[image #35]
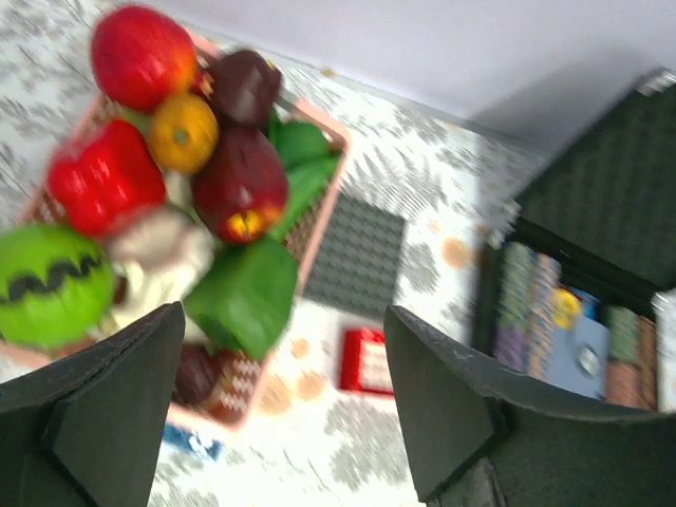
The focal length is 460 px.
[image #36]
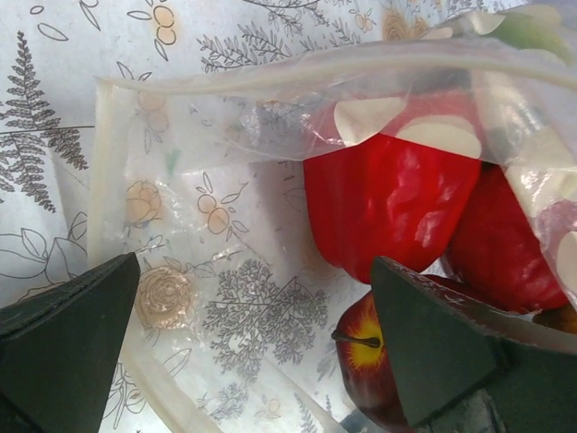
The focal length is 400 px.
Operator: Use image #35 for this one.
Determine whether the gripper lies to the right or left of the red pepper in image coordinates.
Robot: Right
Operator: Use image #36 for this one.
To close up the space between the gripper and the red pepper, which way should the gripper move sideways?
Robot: Right
